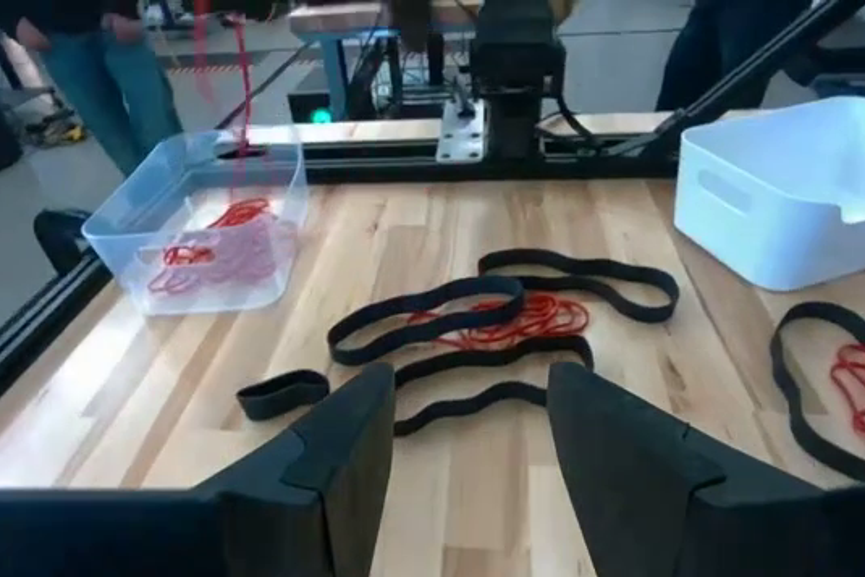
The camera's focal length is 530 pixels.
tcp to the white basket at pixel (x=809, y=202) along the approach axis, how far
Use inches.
Roughly 9.4 inches.
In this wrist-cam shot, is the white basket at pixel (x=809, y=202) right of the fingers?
Yes.
